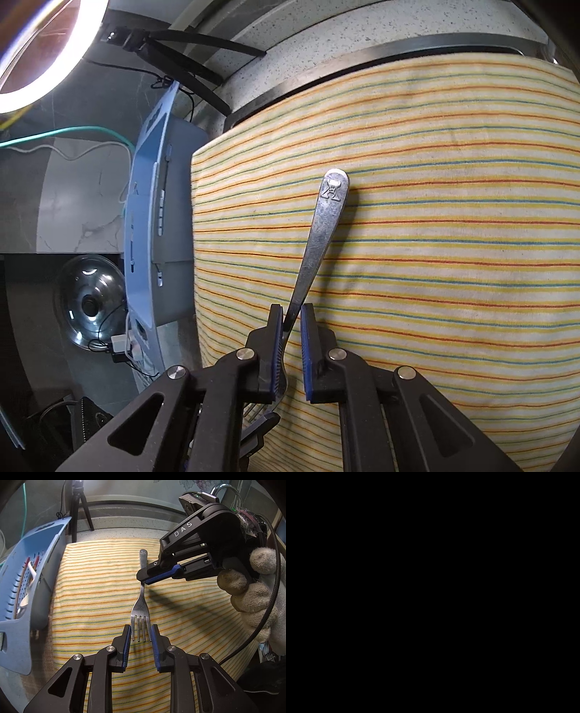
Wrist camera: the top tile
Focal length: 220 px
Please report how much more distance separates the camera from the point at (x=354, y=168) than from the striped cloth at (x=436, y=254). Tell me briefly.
0.026 m, approximately.
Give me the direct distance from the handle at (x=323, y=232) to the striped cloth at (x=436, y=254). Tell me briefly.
approx 0.056 m
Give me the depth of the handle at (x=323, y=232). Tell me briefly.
It's about 0.110 m away.
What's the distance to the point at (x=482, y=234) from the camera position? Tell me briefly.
Close to 0.071 m.
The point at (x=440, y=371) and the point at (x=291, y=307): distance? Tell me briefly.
About 0.088 m apart.
